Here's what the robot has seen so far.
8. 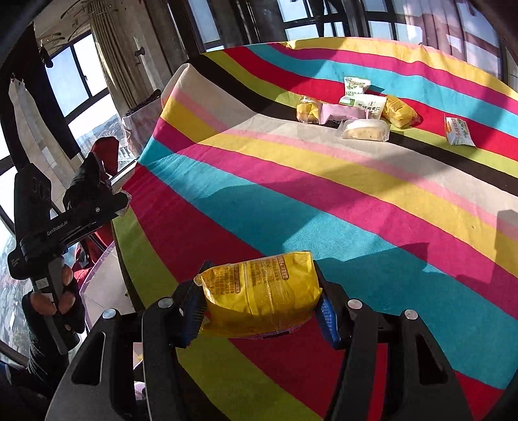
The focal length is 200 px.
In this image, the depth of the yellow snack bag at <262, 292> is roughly 8.5 cm.
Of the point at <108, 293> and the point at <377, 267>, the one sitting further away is the point at <108, 293>.
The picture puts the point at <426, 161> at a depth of 18.5 cm.
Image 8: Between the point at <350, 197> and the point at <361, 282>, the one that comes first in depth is the point at <361, 282>.
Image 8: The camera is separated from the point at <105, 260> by 40.7 cm.
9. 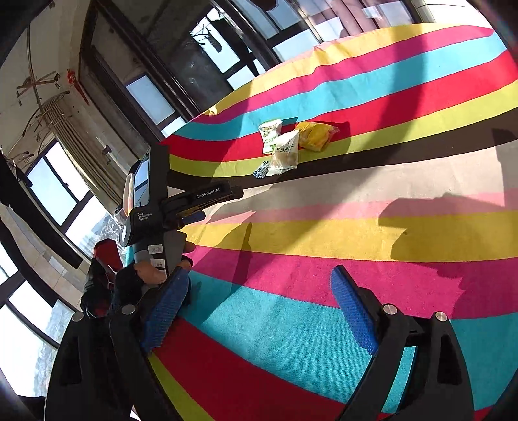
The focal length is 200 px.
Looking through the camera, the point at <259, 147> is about 40.7 cm away.
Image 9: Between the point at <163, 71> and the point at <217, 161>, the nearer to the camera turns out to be the point at <217, 161>.
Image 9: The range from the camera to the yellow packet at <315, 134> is 29.1 cm.
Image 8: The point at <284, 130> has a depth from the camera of 31.0 cm.
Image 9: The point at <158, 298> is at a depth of 7.7 cm.
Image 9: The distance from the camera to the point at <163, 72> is 75.1 cm.
